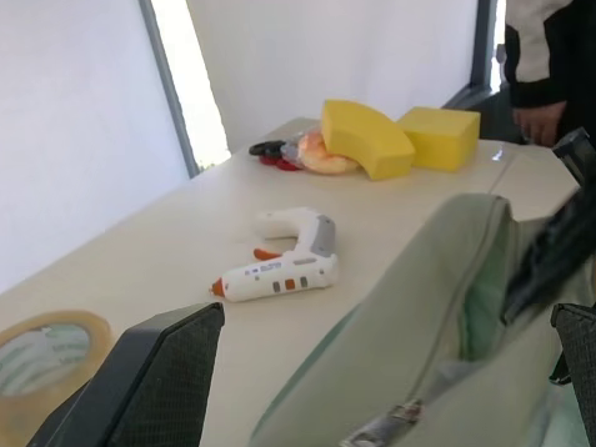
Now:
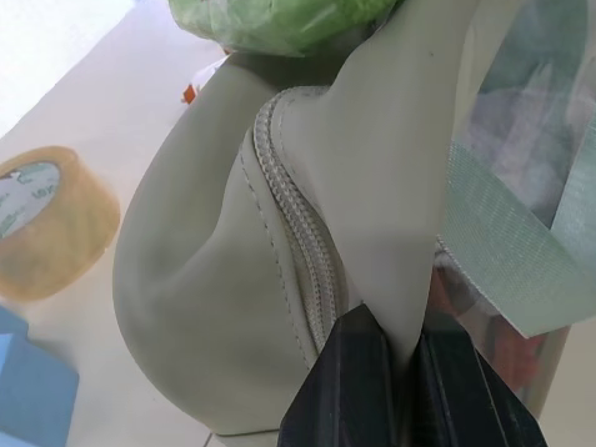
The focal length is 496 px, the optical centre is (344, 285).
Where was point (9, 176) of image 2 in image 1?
[39, 330]
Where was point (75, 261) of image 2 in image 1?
hidden
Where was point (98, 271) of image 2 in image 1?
hidden
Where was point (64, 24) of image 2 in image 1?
[106, 174]
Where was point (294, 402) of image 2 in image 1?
on the gripper
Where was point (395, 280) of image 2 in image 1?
out of view
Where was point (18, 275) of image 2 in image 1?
[20, 429]
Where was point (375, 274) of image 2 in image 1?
out of view
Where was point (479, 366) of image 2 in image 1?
on the gripper
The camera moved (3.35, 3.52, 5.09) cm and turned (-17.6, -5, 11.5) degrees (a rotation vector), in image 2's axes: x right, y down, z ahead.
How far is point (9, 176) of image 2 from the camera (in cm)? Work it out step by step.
In image 1: (39, 330)
Lens distortion: too large to triangulate
Estimated depth: about 33.6 cm
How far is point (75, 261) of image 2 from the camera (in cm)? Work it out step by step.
In image 1: hidden, so can't triangulate
Estimated depth: about 31.7 cm
